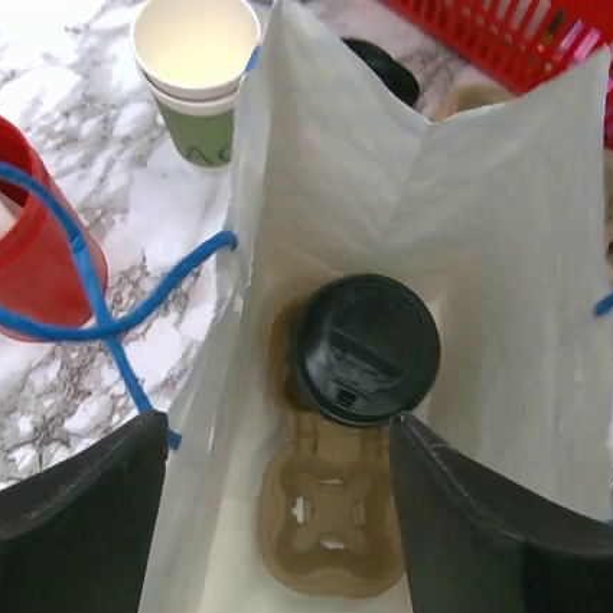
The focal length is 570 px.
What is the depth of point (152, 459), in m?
0.134
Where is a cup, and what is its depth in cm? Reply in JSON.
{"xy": [192, 43], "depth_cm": 38.5}
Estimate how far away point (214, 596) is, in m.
0.412
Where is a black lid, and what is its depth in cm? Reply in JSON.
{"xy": [365, 349], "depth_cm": 32.1}
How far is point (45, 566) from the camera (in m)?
0.079
